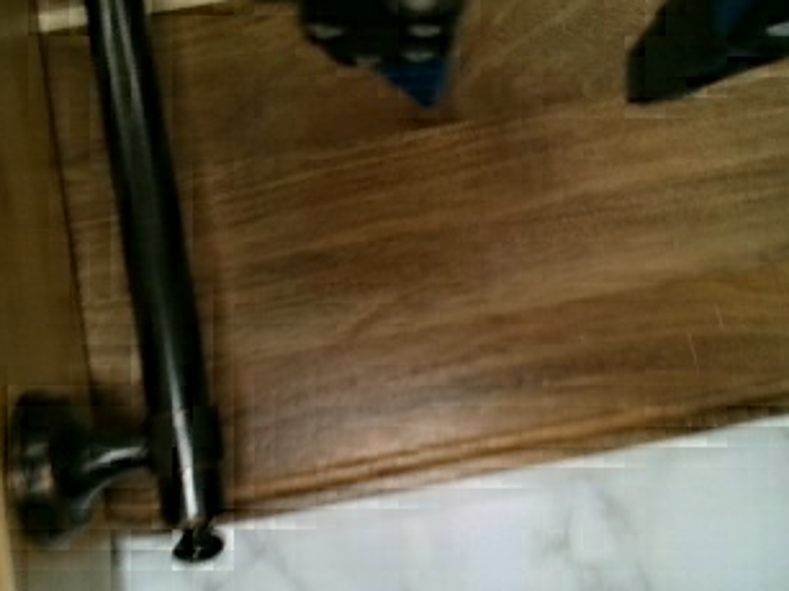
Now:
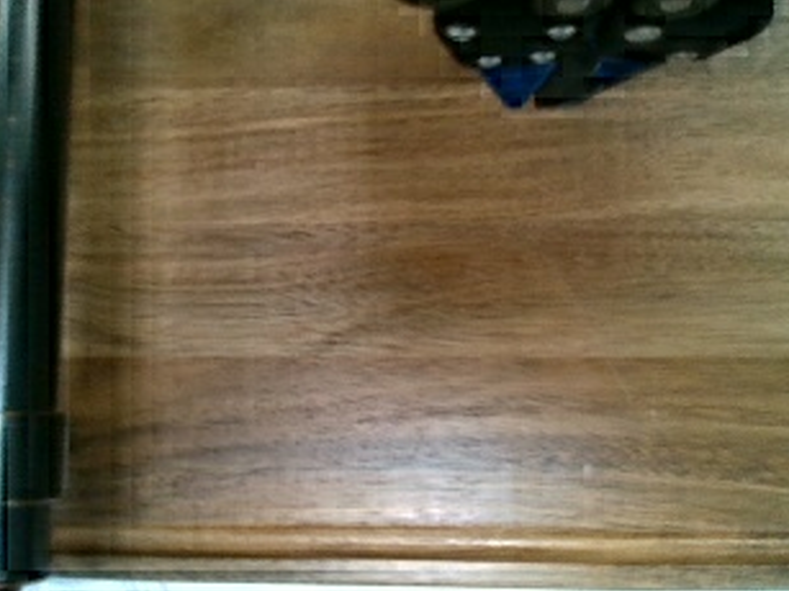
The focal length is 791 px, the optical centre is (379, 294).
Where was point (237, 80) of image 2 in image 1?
[253, 153]
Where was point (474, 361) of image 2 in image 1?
[458, 323]
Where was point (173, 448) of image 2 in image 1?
[261, 424]
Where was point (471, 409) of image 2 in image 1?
[462, 357]
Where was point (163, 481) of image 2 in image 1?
[259, 448]
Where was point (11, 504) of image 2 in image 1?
[198, 468]
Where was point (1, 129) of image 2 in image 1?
[138, 230]
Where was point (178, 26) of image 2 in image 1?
[202, 120]
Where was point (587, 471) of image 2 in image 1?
[545, 384]
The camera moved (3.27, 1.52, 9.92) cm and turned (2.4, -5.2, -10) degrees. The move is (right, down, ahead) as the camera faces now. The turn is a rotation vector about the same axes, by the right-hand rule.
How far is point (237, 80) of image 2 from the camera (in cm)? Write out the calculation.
In image 1: (253, 153)
Lens distortion: small
Corrected for the turn = (253, 153) rotated by (-2.4, 5.2, 10) degrees = (349, 175)
Shift in x = 349 - 237 = 112 px
Pixels from centre = 349 - 379 = -30 px
Depth = (focal length * move right - pixels from centre * move ahead) / shift = (791 * 3.27 - (-30) * 9.92) / 112 = (2586.57 - (-297.6)) / 112 = 2884.17 / 112 = 25.8 cm
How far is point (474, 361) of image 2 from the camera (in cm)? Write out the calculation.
In image 1: (458, 323)
Lens distortion: small
Corrected for the turn = (458, 323) rotated by (-2.4, 5.2, 10) degrees = (522, 377)
Shift in x = 522 - 474 = 48 px
Pixels from centre = 522 - 379 = 143 px
Depth = (focal length * move right - pixels from centre * move ahead) / shift = (791 * 3.27 - 143 * 9.92) / 48 = (2586.57 - 1418.56) / 48 = 1168.01 / 48 = 24.3 cm
